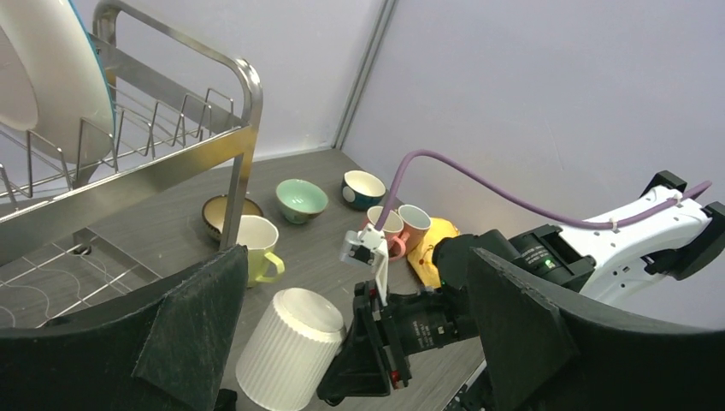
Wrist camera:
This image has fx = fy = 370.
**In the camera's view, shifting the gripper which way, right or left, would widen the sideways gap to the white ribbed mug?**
Right.

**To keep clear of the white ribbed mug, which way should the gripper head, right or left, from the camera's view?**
Right.

